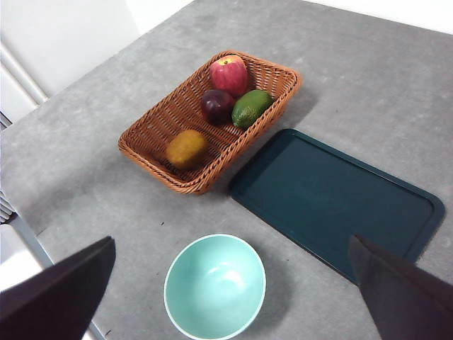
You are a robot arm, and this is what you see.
left/right shift for the yellowish fruit - 71 millimetres to the left.
the yellowish fruit forward separation from the fingertips along the gripper's pointing direction - 378 millimetres.
